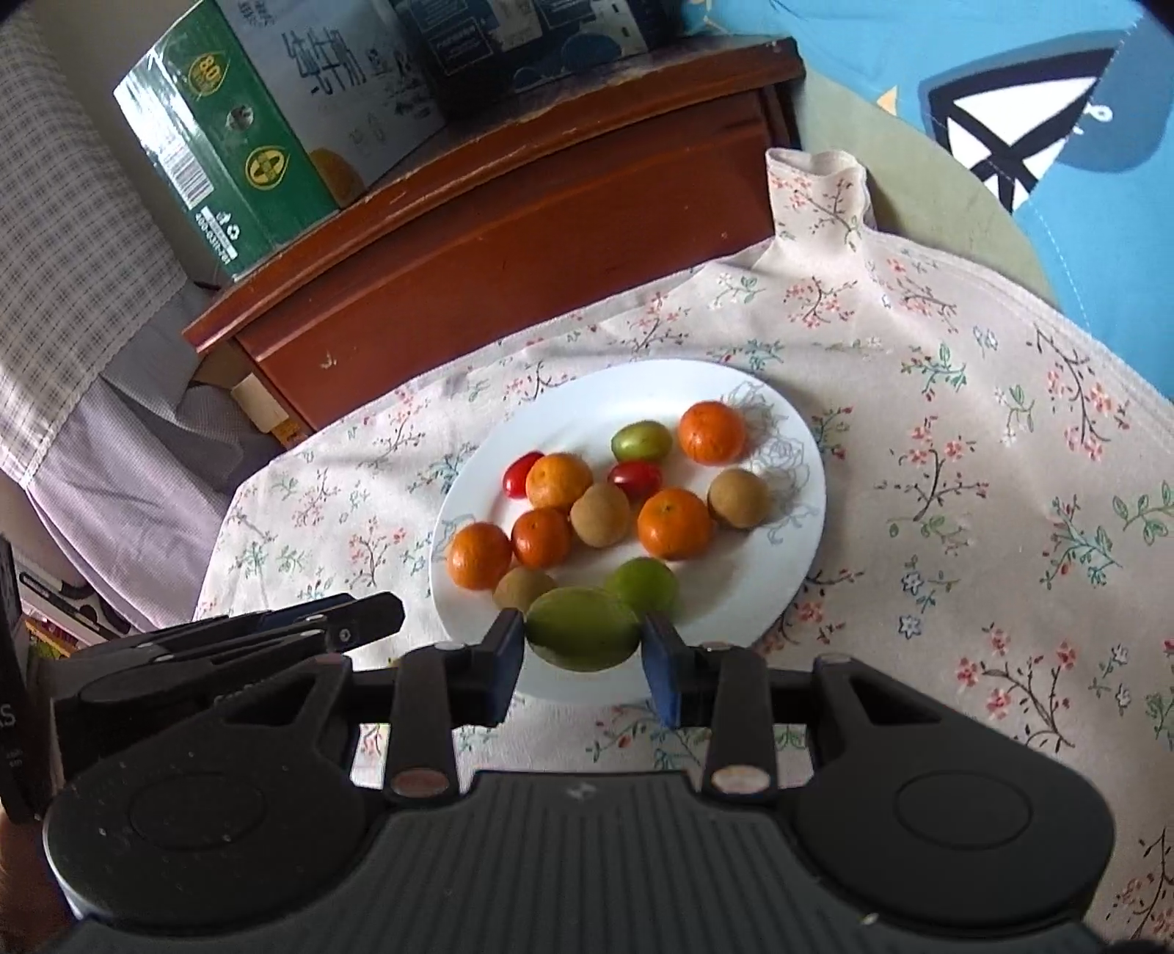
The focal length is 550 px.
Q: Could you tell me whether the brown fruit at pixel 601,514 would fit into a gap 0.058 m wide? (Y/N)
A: Y
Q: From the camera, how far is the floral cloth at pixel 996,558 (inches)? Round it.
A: 7 in
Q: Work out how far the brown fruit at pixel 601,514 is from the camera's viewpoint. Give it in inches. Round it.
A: 10 in
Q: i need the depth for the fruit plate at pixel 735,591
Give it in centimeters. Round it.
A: 22 cm
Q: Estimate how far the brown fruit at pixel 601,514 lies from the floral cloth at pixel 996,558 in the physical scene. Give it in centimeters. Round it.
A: 18 cm
